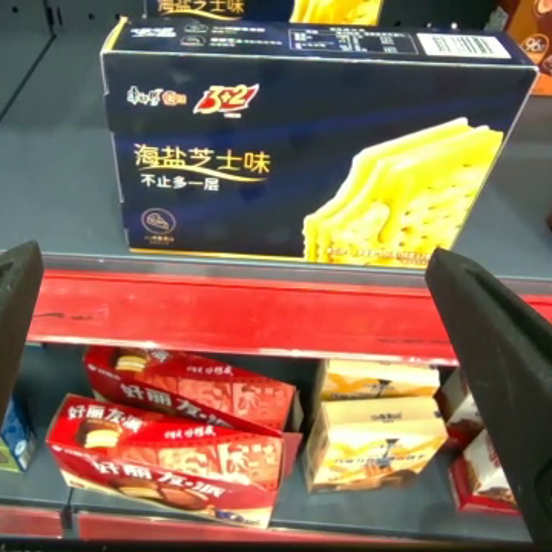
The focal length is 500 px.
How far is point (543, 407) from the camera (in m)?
0.080
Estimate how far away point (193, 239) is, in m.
0.239
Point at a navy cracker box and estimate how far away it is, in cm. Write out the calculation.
Pixel: (308, 135)
Endpoints: (113, 132), (497, 153)
Span in pixels = sqrt((497 - 113)^2 + (153 - 132)^2) = 385 px
True span: about 15.1 cm
Distance = focal length * true span / span in pixels = 500 * 15.1 / 385 = 19.6 cm
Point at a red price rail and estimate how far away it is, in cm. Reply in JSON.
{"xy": [121, 298], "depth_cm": 24.9}
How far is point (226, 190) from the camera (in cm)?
21.7
